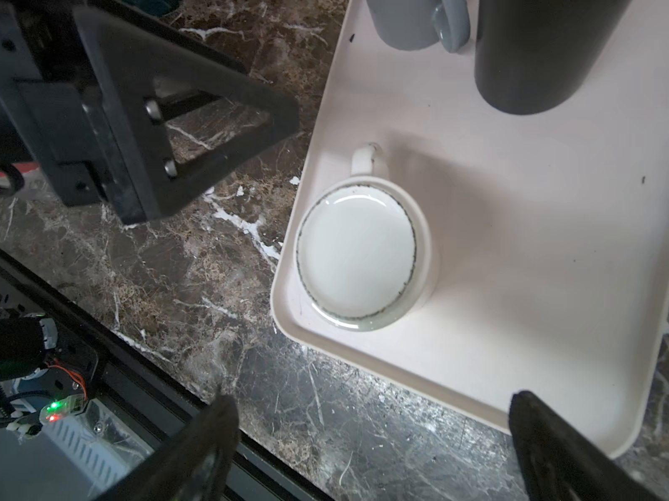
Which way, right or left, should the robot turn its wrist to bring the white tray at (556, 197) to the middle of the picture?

Right

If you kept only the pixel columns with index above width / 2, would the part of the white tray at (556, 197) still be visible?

Yes

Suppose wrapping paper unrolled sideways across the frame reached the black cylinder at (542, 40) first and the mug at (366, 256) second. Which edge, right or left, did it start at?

Right

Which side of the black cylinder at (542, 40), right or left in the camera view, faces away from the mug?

Right

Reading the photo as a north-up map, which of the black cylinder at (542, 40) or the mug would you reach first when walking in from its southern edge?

The mug

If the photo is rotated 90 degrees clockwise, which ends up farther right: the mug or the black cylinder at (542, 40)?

The black cylinder

